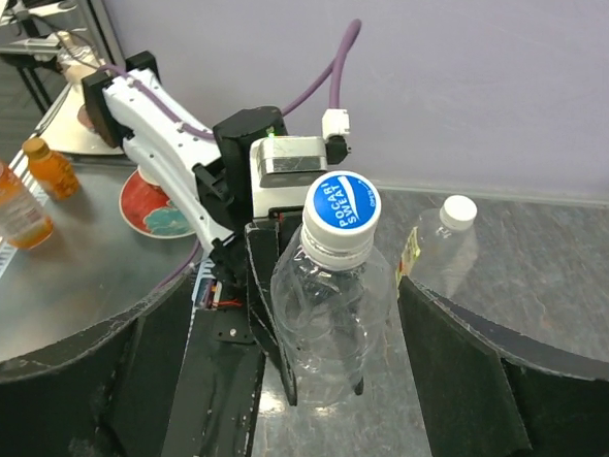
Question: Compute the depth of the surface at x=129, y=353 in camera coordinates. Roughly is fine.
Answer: 9 cm.

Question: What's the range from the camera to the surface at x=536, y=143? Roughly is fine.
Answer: 78 cm.

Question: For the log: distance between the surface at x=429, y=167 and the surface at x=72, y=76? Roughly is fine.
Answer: 83 cm.

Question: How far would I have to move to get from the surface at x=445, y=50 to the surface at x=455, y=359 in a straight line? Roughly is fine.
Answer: 66 cm.

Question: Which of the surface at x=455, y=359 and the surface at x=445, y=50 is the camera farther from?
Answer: The surface at x=445, y=50.

